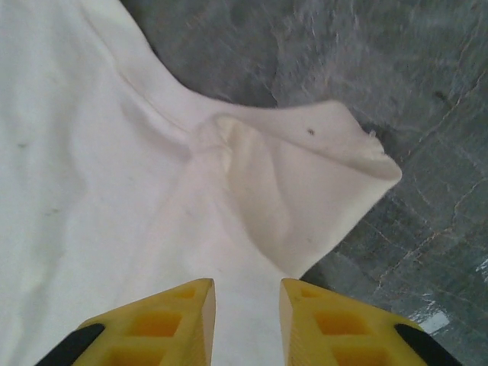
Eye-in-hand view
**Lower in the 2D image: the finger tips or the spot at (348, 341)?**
the spot at (348, 341)

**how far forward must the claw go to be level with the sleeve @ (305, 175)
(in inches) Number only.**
2.5

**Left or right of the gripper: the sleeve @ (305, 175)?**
right

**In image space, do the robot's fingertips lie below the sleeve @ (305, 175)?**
yes

